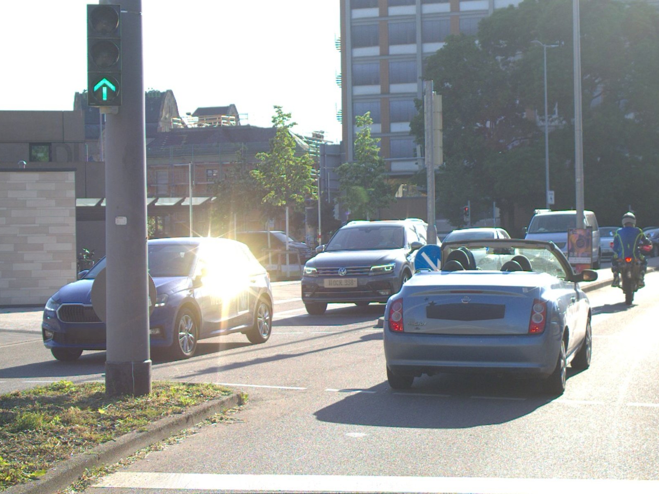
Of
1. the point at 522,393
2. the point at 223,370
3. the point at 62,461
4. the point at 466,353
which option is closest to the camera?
the point at 62,461

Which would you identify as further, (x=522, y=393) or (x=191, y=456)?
(x=522, y=393)

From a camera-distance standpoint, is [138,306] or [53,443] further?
[138,306]

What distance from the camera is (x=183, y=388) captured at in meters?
12.4

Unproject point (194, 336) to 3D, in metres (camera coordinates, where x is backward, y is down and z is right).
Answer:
(-16.58, 1.05, -1.59)

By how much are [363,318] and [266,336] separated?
474cm

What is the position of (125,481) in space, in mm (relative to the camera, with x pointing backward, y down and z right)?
(-8457, 1400, -1226)

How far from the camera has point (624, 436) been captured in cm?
1066

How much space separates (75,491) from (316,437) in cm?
270

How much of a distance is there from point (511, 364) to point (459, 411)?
64cm

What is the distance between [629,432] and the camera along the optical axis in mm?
10725

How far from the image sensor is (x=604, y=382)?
14.2 metres

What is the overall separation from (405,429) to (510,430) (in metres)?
0.80

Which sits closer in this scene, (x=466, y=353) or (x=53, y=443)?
(x=53, y=443)

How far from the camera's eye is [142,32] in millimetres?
11325

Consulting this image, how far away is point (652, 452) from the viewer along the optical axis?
9821 mm

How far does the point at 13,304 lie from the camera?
2914 centimetres

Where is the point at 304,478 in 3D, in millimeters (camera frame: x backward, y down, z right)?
(-8632, 1408, -152)

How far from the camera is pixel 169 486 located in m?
8.33

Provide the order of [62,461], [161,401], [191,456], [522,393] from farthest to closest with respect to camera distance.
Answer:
[522,393], [161,401], [191,456], [62,461]

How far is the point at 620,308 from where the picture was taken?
25.8 meters

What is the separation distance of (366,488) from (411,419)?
3.04 metres

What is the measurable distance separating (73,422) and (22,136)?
5809cm
